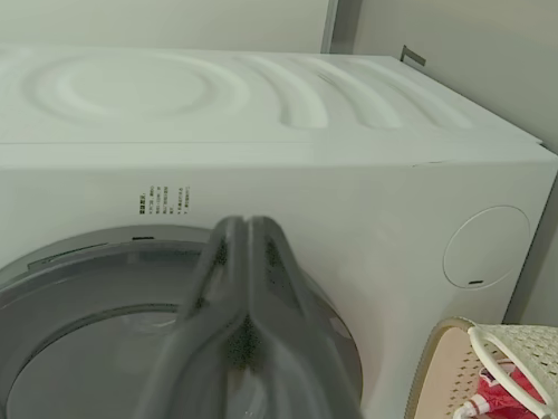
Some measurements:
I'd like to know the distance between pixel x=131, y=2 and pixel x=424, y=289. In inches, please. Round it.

about 24 inches

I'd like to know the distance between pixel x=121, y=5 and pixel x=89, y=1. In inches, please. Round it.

about 2 inches

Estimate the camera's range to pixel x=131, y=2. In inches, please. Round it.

about 32 inches

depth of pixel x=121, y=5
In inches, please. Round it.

about 32 inches

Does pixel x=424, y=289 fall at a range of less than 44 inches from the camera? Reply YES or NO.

YES

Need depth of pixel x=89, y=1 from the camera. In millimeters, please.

about 803 millimeters

